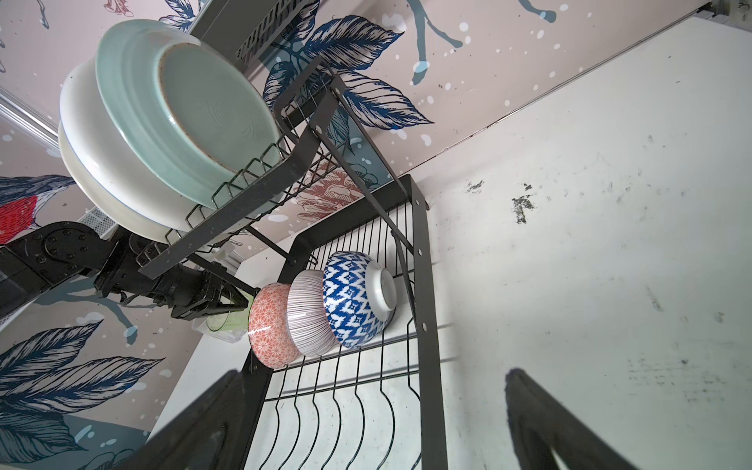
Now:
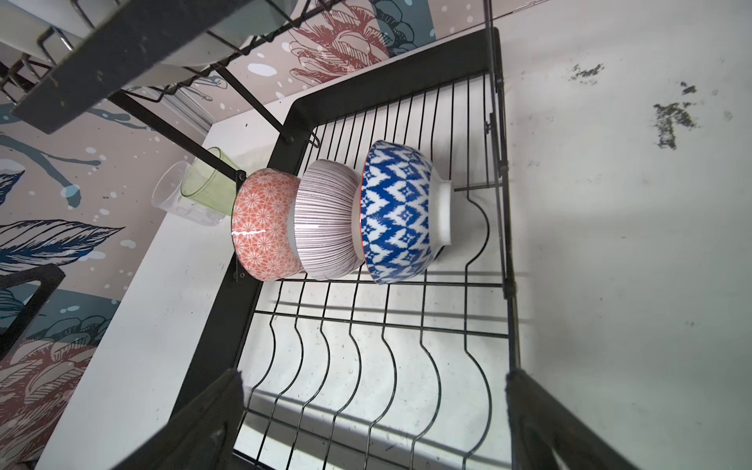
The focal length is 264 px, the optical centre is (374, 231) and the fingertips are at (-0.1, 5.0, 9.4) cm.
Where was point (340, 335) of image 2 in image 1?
[328, 403]
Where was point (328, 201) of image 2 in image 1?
[308, 294]
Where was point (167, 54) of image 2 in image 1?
[225, 229]
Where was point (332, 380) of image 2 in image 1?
[321, 447]
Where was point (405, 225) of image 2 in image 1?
[350, 298]
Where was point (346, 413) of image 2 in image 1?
out of view
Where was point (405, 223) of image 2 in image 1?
[350, 296]
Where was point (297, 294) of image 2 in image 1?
[296, 377]
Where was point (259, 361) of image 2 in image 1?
[266, 448]
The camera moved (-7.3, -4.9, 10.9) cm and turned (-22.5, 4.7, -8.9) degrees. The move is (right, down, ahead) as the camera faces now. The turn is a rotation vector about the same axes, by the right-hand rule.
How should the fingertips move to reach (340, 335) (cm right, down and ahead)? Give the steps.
In image 1: (328, 403)
Lens distortion: small
Without the rotation = (328, 403) rotated by (22.5, -4.7, 8.9) degrees = (298, 273)
Shift in y = 273 - 335 = -62 px
Pixels from centre = 273 - 231 = 42 px
Depth = (focal length * move down - pixels from centre * move ahead) / shift = (264 * (-4.9) - 42 * 10.9) / (-62) = (-1293.6 - 457.8) / (-62) = -1751.4 / (-62) = 28.2 cm
Right of the camera ≈ -3.7 cm
Down from the camera ≈ 10.4 cm
Offset = (right, down, depth) - fingertips = (-3.7, 10.4, 28.2) - (-0.1, 5.0, 9.4) = (-3.6, 5.4, 18.8) cm
Would the fingertips close on that exact spot? no
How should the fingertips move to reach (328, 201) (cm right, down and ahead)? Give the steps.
In image 1: (308, 294)
Lens distortion: small
Without the rotation = (308, 294) rotated by (22.5, -4.7, 8.9) degrees = (284, 176)
Shift in x = 284 - 328 = -44 px
Pixels from centre = 284 - 374 = -90 px
Depth = (focal length * move right - pixels from centre * move ahead) / shift = (264 * (-7.3) - (-90) * 10.9) / (-44) = (-1927.2 - (-981)) / (-44) = -946.2 / (-44) = 21.5 cm
Right of the camera ≈ -3.8 cm
Down from the camera ≈ -2.3 cm
Offset = (right, down, depth) - fingertips = (-3.8, -2.3, 21.5) - (-0.1, 5.0, 9.4) = (-3.7, -7.3, 12.1) cm
Would the fingertips close on that exact spot? no
